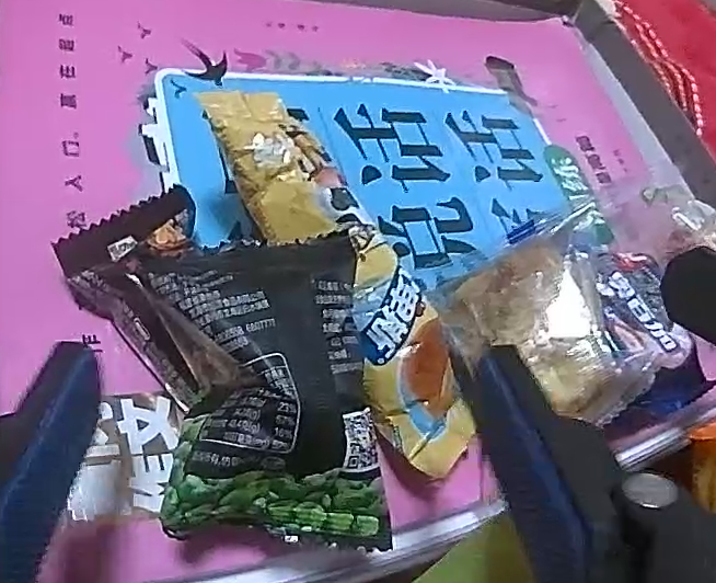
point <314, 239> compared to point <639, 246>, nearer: point <314, 239>
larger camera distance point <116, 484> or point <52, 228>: point <52, 228>
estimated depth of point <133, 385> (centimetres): 16.3
